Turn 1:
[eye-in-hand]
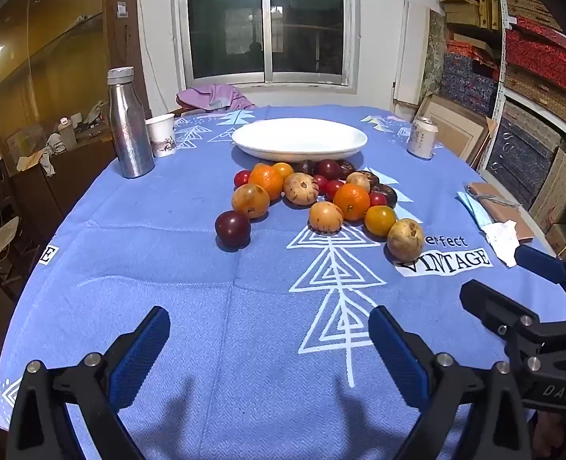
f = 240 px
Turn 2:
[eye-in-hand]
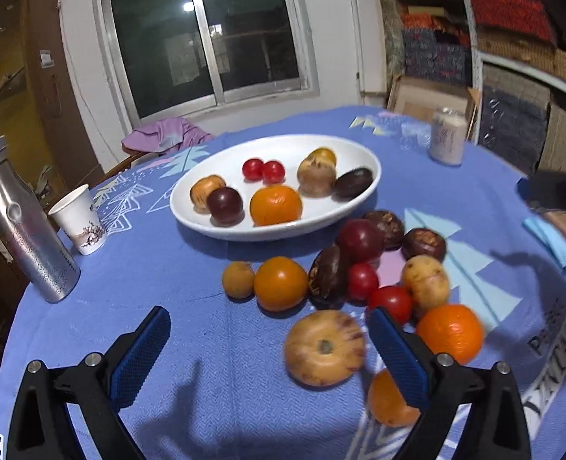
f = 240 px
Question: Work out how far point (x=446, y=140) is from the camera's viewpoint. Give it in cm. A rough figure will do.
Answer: 30 cm

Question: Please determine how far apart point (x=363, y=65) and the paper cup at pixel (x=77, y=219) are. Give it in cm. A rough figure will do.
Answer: 164 cm

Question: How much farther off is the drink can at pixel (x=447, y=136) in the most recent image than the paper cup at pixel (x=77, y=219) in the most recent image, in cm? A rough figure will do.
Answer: 6 cm

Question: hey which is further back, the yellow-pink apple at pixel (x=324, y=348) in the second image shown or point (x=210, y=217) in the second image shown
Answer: point (x=210, y=217) in the second image shown

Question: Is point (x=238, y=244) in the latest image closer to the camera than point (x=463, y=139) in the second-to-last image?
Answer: yes

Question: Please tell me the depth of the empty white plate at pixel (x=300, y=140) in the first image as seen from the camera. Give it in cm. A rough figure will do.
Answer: 50 cm

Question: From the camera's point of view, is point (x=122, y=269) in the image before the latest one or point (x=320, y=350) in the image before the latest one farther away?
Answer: point (x=122, y=269) in the image before the latest one

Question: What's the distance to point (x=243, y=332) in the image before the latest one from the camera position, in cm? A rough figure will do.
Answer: 18 cm

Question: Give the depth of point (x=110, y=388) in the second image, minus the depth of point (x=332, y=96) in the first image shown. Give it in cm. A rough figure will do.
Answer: -139 cm

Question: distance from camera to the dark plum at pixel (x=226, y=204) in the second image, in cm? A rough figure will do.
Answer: 23 cm

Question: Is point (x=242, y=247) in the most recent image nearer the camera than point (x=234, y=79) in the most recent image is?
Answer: yes

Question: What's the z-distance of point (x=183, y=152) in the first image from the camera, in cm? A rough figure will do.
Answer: 48 cm

